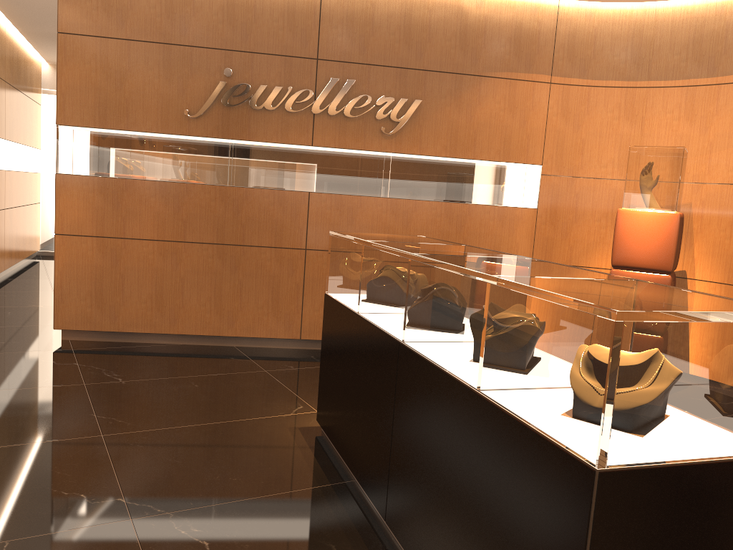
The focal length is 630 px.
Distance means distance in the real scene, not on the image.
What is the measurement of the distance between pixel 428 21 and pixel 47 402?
429 cm

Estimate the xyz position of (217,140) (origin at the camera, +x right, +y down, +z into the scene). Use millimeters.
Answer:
(-1289, -1165, 5510)

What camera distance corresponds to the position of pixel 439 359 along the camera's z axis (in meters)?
2.30

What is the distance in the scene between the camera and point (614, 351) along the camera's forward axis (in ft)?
4.72

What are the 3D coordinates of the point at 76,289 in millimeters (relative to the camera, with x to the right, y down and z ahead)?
(-2514, 127, 5511)

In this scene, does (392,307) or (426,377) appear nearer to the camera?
(426,377)

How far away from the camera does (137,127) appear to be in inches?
213

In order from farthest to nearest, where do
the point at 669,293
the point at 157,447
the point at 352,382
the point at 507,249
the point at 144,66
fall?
the point at 507,249 → the point at 144,66 → the point at 157,447 → the point at 352,382 → the point at 669,293

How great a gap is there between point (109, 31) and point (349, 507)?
4394mm

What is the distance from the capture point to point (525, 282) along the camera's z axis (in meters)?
1.85

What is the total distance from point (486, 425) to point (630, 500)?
515mm

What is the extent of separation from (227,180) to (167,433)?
2.58 meters

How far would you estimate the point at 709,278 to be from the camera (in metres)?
5.46

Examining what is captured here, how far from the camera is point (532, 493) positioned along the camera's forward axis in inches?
67.0

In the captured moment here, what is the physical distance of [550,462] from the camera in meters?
1.63

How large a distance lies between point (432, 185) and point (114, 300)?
118 inches

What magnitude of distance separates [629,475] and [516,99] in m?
4.84

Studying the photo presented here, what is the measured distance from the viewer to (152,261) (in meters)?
5.57

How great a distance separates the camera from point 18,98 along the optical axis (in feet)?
30.0

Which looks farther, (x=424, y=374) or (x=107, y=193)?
(x=107, y=193)

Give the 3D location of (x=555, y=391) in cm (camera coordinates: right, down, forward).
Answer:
(49, 30, 163)

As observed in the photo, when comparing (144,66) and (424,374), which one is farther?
(144,66)

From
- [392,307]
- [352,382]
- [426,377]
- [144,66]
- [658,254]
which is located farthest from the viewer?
[144,66]
